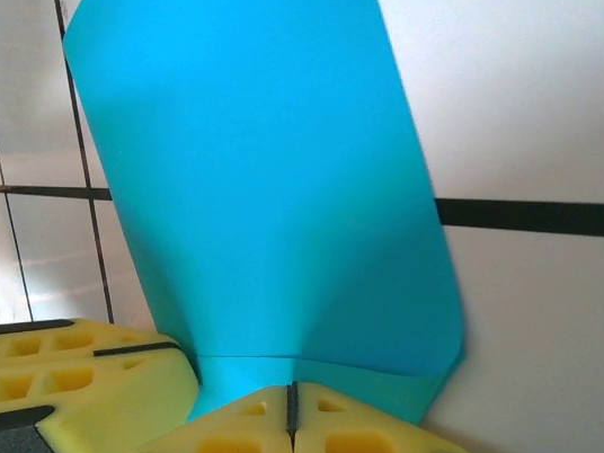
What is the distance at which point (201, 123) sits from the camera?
0.097m

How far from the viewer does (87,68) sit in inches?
4.99

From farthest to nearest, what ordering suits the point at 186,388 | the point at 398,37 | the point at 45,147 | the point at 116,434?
the point at 45,147
the point at 186,388
the point at 116,434
the point at 398,37

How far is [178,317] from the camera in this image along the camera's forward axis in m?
0.121

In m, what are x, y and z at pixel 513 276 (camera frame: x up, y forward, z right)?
(-0.007, 0.061, 0.029)

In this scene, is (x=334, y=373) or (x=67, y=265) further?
(x=67, y=265)

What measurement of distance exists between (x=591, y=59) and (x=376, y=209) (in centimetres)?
3.3

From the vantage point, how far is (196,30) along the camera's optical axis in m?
0.092

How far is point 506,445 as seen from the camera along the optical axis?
0.217 ft

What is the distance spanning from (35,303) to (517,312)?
22.6 centimetres

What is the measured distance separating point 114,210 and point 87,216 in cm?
2.2

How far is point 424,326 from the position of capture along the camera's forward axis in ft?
0.234

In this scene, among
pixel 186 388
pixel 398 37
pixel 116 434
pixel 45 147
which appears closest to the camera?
pixel 398 37

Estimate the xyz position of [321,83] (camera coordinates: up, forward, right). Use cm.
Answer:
(2.4, 7.5, 0.3)

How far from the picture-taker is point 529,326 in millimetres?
61

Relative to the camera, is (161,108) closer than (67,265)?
Yes

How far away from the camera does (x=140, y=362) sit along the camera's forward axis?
11.0cm

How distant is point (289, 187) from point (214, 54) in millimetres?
32

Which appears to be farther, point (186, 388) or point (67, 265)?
point (67, 265)

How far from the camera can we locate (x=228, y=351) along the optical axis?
0.108m

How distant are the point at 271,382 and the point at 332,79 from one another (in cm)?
6.6

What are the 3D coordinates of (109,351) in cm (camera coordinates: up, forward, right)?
(-3.3, 11.3, -5.0)

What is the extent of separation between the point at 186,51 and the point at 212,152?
0.022 meters
